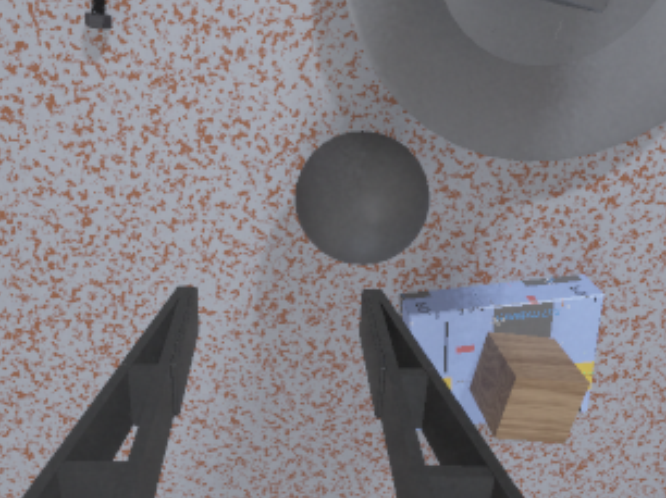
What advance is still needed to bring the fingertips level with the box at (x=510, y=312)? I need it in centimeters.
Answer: ~15.3 cm
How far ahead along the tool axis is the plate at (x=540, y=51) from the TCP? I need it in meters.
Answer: ~0.168 m
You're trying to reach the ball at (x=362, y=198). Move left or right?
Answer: right
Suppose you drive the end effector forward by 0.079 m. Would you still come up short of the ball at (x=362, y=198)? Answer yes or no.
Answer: yes
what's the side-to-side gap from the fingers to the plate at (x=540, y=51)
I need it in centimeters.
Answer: right: 11.2 cm
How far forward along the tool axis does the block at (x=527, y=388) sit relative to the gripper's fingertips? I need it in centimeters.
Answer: ~11.8 cm
